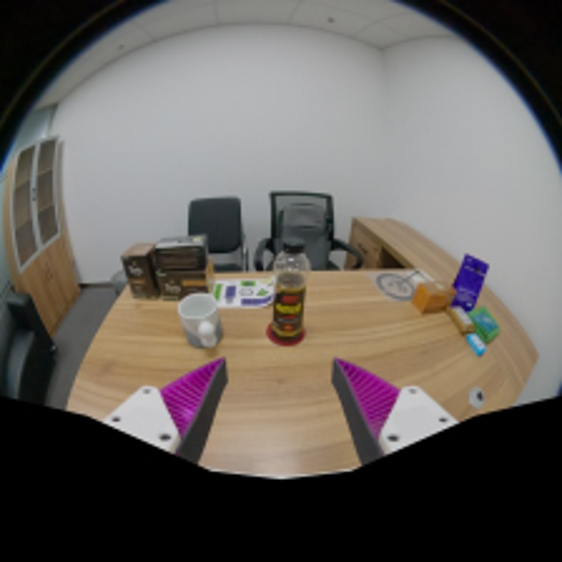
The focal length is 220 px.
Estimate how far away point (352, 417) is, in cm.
9.1
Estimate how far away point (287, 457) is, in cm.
26.0
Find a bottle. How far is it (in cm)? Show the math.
Location: (292, 267)
Endpoints: (277, 290), (305, 292)
Size in the image = sqrt((305 - 277)^2 + (292 - 290)^2) = 28 px
Actual size: about 5.3 cm
Distance = focal length * actual size / size in the image = 220 * 5.3 / 28 = 41.6 cm
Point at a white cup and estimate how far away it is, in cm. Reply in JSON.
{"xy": [199, 327], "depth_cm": 40.5}
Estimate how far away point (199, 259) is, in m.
0.527
